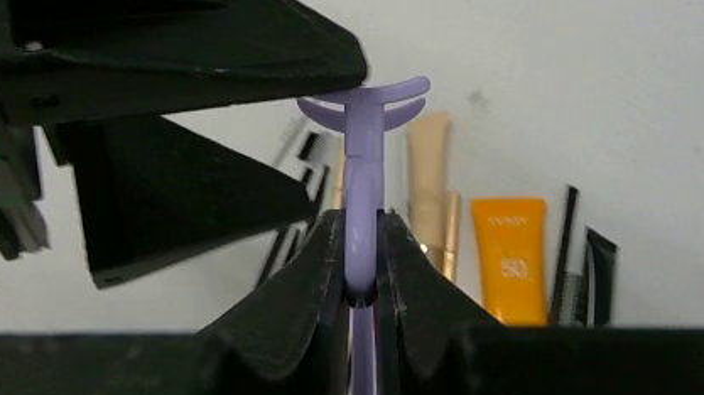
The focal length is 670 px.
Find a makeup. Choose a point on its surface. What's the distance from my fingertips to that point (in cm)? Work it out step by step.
Where the fingertips would meet: at (360, 225), depth ~ 14.9 cm
Makeup: at (510, 223), depth ~ 39.4 cm
Ahead = object depth - fingertip depth = 39.4 - 14.9 = 24.5 cm
Right of the fingertips ~ 8.9 cm
Down from the fingertips ~ 3.3 cm
Distance = sqrt(ahead**2 + right**2 + down**2) = sqrt(24.5**2 + 8.9**2 + 3.3**2) = 26.3 cm
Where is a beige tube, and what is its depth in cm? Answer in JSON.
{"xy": [427, 134], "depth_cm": 43.9}
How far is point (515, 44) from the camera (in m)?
0.470
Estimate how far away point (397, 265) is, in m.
0.107
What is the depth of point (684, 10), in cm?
46.0
